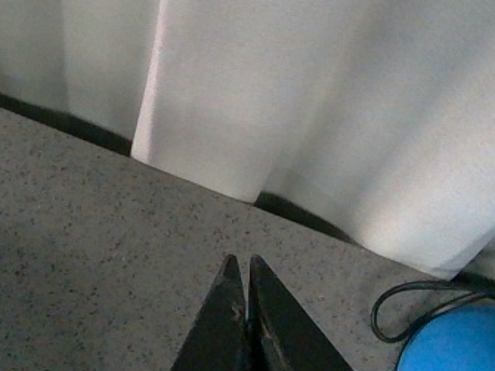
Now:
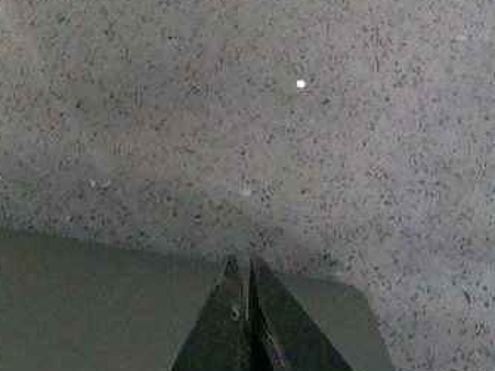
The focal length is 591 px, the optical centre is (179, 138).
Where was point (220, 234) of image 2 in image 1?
out of view
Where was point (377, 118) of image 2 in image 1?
out of view
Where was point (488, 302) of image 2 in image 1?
out of view
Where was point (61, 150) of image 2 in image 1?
out of view
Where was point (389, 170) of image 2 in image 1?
out of view
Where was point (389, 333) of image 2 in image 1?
out of view
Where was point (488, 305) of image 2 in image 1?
out of view
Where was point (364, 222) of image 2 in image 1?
out of view
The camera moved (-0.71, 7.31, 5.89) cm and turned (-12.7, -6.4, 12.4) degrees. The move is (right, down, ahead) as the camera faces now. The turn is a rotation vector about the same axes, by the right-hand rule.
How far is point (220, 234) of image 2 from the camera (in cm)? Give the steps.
Same point in image 1: out of view, so can't triangulate
Depth by eye ≈ 27.5 cm
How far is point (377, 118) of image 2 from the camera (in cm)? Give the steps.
Same point in image 1: out of view, so can't triangulate
Depth by eye ≈ 29.0 cm
